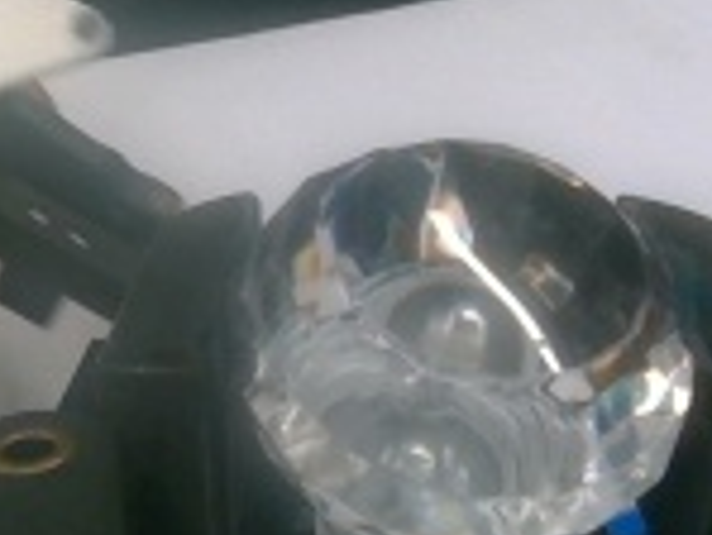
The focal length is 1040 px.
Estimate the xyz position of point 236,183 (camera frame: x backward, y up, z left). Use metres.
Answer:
(-0.411, 0.033, 0.047)

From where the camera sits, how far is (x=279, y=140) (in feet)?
1.432

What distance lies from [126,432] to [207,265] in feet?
0.064

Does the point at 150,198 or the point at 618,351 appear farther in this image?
the point at 150,198

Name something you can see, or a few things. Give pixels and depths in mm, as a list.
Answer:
- faceted crystal stamp (465, 327): 84 mm

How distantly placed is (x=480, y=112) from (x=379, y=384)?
392 mm

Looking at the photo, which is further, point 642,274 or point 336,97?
point 336,97

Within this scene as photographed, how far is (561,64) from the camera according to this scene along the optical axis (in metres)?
0.496

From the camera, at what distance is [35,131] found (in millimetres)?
233

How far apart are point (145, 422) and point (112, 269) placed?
0.526ft

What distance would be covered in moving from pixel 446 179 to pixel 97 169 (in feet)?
0.533

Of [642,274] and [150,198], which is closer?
[642,274]

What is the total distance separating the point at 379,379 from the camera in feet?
0.266

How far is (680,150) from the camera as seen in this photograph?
0.443 meters

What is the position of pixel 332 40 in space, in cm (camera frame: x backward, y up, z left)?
(-50.6, 11.1, 1.2)

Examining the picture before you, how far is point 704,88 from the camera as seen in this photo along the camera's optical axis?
1.595ft

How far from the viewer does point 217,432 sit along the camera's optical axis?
0.260 ft

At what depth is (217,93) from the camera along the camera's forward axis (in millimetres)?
463
